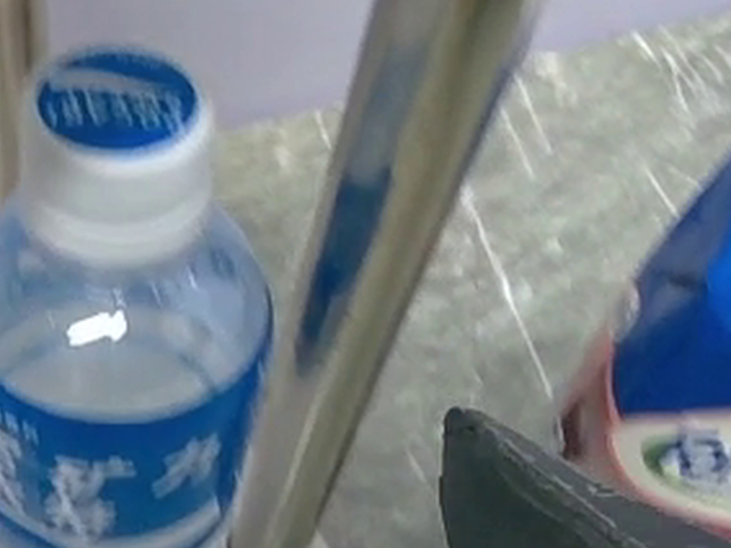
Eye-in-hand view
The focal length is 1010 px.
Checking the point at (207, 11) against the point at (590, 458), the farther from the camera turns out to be the point at (207, 11).
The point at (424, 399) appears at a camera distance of 46.3cm.
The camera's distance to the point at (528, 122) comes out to 60.2cm.
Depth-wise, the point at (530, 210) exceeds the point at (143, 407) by 38.8cm.
